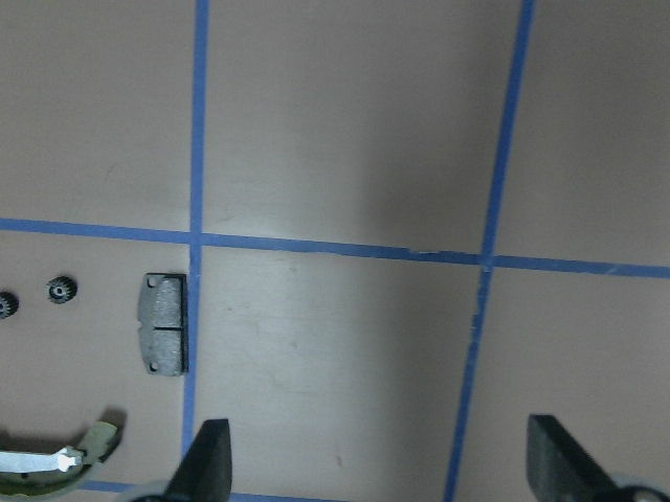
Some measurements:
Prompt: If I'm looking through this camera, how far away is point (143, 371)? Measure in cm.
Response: 42.1 cm

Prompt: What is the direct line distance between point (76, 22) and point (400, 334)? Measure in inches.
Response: 13.8 in

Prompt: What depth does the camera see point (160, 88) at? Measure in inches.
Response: 14.7 in

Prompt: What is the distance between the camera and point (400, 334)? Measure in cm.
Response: 41.2 cm

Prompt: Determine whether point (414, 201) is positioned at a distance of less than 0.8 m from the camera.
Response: yes

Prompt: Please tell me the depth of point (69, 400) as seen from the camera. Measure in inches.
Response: 16.8 in

